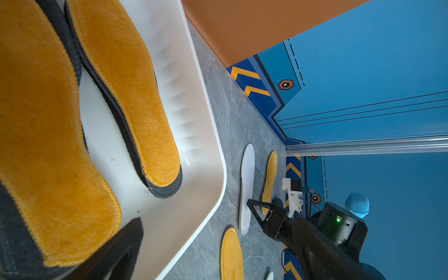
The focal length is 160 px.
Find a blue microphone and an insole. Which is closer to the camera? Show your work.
Blue microphone: at (357, 201), depth ≈ 39.8 cm
Insole: at (115, 57), depth ≈ 17.6 cm
Compare the depths: 17.6 < 39.8
Closer to the camera: insole
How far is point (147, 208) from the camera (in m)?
0.215
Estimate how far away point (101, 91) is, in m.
0.172
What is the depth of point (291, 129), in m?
0.689
